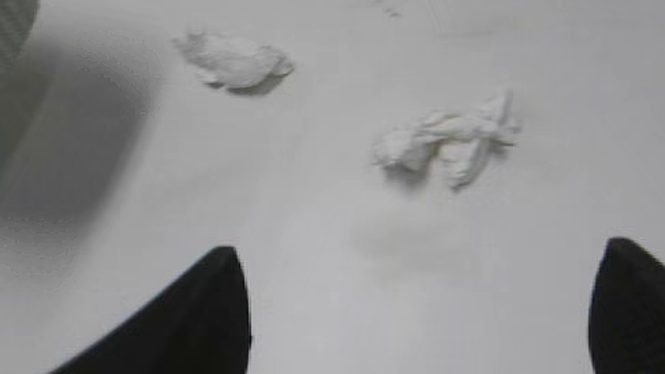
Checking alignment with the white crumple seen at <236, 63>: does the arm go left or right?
left
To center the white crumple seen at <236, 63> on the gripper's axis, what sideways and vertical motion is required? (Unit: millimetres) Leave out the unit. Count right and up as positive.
-105, -40
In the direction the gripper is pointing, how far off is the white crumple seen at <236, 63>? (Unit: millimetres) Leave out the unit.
289
